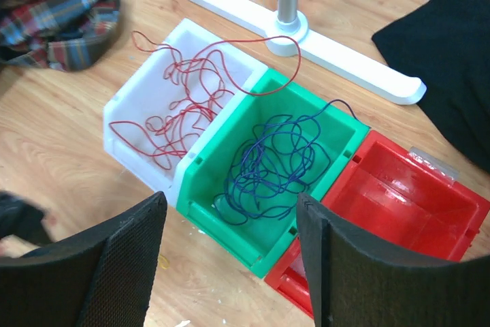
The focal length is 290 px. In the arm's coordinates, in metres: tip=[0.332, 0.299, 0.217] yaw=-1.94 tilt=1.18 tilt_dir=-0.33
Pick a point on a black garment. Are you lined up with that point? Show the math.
Black garment: pixel (459, 44)
Where the gripper would land, going straight down: (256, 231)
Gap right in the image ≈ 0.241 m
Gap up in the image ≈ 0.204 m
Image right, in the arm's axes = (cos(yaw), sin(yaw)) = (cos(-1.94), sin(-1.94)) = (-0.361, -0.933)
Image up, in the arm's axes = (-sin(yaw), cos(yaw)) = (0.933, -0.361)
Move = gap right × image right + gap up × image up = 0.241 × (-0.361, -0.933) + 0.204 × (0.933, -0.361) = (0.103, -0.298) m
Target = tip + move = (0.332, 0.299) + (0.103, -0.298) = (0.435, 0.001) m
Length of the move = √(0.103² + (-0.298)²) = 0.315 m
Lined up (within 0.02 m)? 0.315 ≥ 0.02, so no
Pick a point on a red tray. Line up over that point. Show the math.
Red tray: pixel (391, 194)
Where the gripper would land, going straight down: (256, 231)
Gap right in the image ≈ 0.156 m
Gap up in the image ≈ 0.039 m
Image right, in the arm's axes = (cos(yaw), sin(yaw)) = (cos(-1.94), sin(-1.94)) = (-0.361, -0.933)
Image up, in the arm's axes = (-sin(yaw), cos(yaw)) = (0.933, -0.361)
Move = gap right × image right + gap up × image up = 0.156 × (-0.361, -0.933) + 0.039 × (0.933, -0.361) = (-0.020, -0.160) m
Target = tip + move = (0.332, 0.299) + (-0.020, -0.160) = (0.312, 0.139) m
Length of the move = √((-0.020)² + (-0.160)²) = 0.161 m
Lined up already (within 0.02 m)? 0.161 ≥ 0.02, so no
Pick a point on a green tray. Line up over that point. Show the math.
Green tray: pixel (257, 251)
Where the gripper would land, going straight down: (256, 231)
Gap right in the image ≈ 0.004 m
Gap up in the image ≈ -0.023 m
Image right, in the arm's axes = (cos(yaw), sin(yaw)) = (cos(-1.94), sin(-1.94)) = (-0.361, -0.933)
Image up, in the arm's axes = (-sin(yaw), cos(yaw)) = (0.933, -0.361)
Move = gap right × image right + gap up × image up = 0.004 × (-0.361, -0.933) + (-0.023) × (0.933, -0.361) = (-0.023, 0.005) m
Target = tip + move = (0.332, 0.299) + (-0.023, 0.005) = (0.309, 0.304) m
Length of the move = √((-0.023)² + 0.005²) = 0.024 m
Lined up already (within 0.02 m)? 0.024 ≥ 0.02, so no
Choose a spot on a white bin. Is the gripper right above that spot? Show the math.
White bin: pixel (143, 98)
Where the gripper would land, going straight down: (256, 231)
Gap right in the image ≈ -0.129 m
Gap up in the image ≈ 0.150 m
Image right, in the arm's axes = (cos(yaw), sin(yaw)) = (cos(-1.94), sin(-1.94)) = (-0.361, -0.933)
Image up, in the arm's axes = (-sin(yaw), cos(yaw)) = (0.933, -0.361)
Move = gap right × image right + gap up × image up = -0.129 × (-0.361, -0.933) + 0.150 × (0.933, -0.361) = (0.187, 0.066) m
Target = tip + move = (0.332, 0.299) + (0.187, 0.066) = (0.519, 0.365) m
Length of the move = √(0.187² + 0.066²) = 0.198 m
Lined up (within 0.02 m)? 0.198 ≥ 0.02, so no
